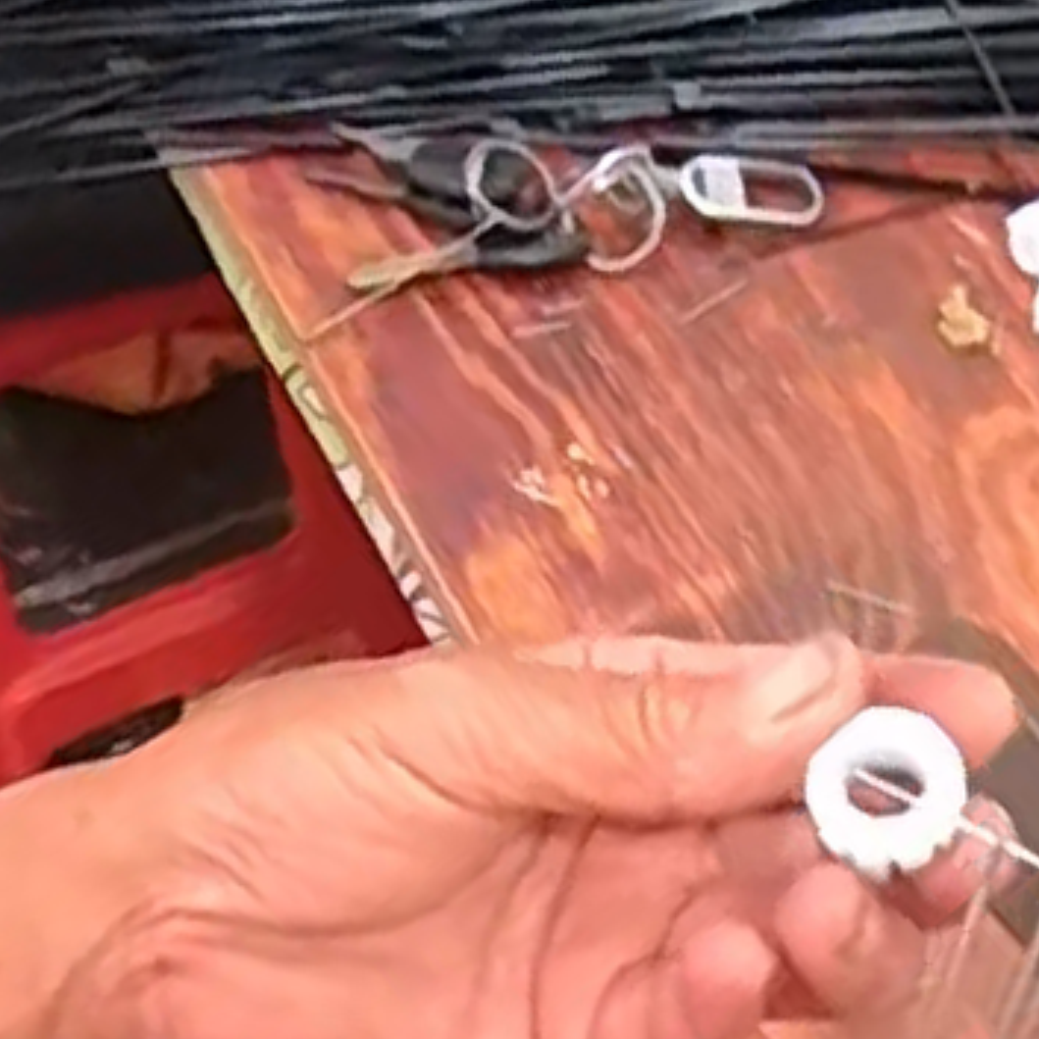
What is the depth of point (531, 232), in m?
0.540
